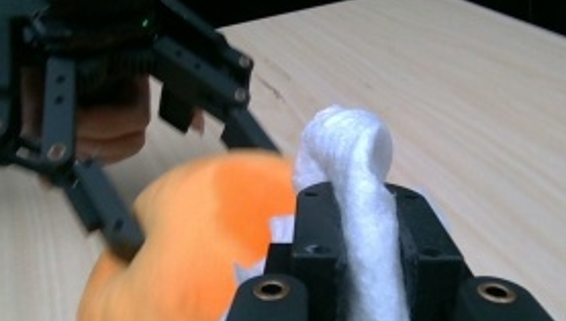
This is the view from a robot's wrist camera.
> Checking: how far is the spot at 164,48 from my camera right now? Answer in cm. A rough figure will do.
Around 21 centimeters.
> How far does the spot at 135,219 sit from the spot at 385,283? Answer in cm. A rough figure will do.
About 11 centimeters apart.
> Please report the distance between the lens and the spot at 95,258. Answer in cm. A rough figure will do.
Somewhere near 27 centimeters.
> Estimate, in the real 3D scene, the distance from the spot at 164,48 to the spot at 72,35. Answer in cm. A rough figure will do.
About 4 centimeters.
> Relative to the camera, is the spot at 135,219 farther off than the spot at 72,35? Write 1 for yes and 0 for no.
0
